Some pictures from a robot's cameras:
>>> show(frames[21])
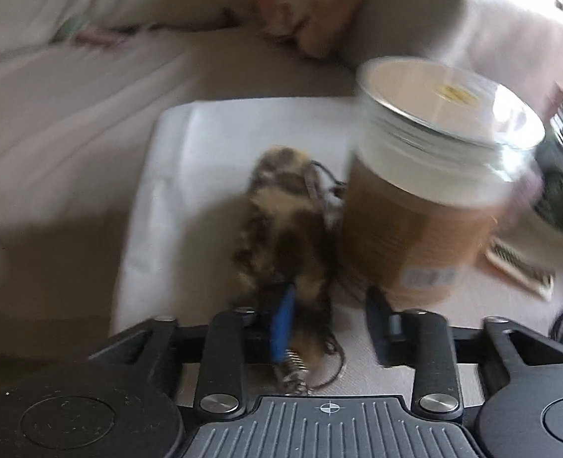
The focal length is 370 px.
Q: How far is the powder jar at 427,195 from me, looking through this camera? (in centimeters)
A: 11.9 cm.
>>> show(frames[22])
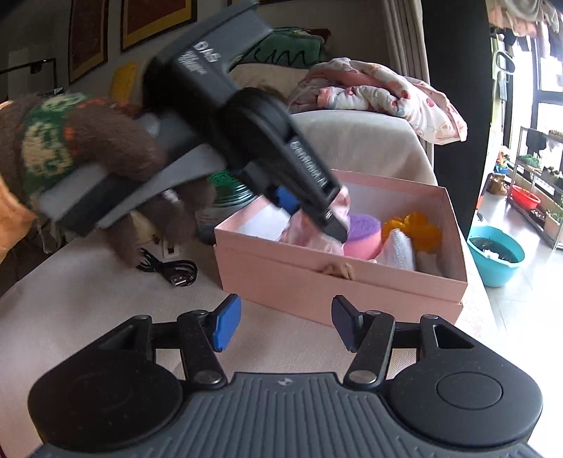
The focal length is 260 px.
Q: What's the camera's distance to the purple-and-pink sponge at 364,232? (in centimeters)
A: 23.8 cm.
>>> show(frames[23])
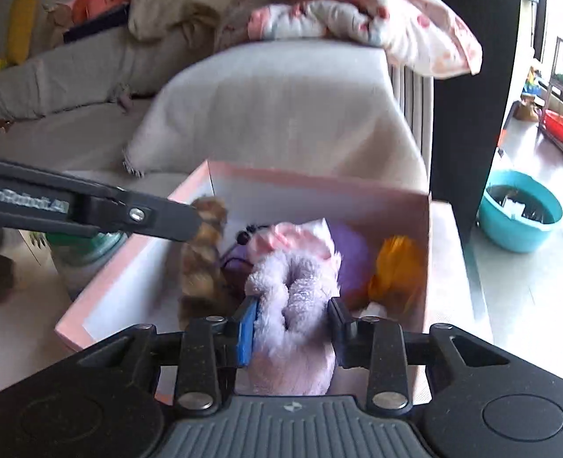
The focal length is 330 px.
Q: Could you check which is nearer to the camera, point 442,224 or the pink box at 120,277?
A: The pink box at 120,277.
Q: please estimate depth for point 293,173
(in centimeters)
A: 26.3 cm.
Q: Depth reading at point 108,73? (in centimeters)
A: 94.6 cm.
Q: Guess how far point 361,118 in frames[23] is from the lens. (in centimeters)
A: 28.4 cm.
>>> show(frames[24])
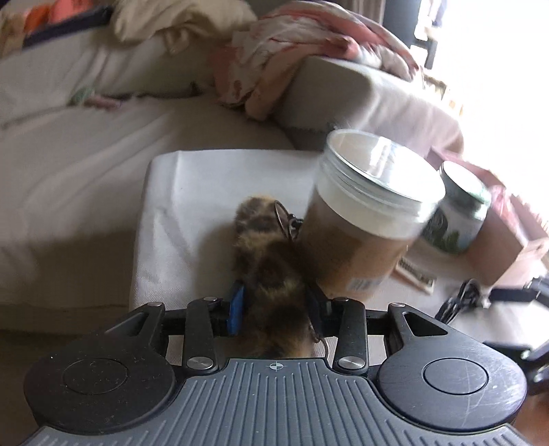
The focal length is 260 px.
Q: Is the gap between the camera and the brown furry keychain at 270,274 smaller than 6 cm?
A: No.
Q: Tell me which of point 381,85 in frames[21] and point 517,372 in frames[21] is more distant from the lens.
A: Point 381,85 in frames[21].
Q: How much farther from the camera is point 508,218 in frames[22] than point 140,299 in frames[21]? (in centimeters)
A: 134.5 cm.
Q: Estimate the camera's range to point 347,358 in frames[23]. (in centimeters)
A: 9.6 cm.
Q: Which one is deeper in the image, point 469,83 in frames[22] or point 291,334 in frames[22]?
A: Point 469,83 in frames[22].
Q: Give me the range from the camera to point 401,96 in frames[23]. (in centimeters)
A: 63.2 cm.
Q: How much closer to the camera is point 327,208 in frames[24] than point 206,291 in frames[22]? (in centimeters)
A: 11.1 cm.
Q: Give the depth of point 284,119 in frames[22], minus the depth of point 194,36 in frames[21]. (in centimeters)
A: -53.6 cm.
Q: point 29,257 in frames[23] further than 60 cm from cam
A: No.
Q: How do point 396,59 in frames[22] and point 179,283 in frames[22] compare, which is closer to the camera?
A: Point 179,283 in frames[22].
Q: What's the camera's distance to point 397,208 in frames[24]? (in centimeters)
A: 11.2 cm.
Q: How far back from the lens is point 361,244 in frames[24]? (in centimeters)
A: 12.7 cm.
